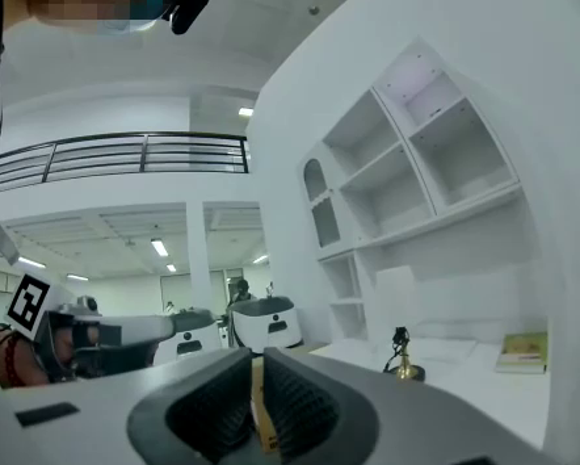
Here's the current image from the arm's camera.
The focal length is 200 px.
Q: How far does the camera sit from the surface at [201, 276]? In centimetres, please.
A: 200.9 cm
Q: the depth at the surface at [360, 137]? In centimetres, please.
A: 111.8 cm
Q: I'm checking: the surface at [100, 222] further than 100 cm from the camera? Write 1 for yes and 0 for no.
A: 1
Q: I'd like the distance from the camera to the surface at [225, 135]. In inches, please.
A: 120.2 in
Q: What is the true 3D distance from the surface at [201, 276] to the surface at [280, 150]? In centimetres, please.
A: 161.5 cm
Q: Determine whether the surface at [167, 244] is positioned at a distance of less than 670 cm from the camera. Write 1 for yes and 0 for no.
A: 1
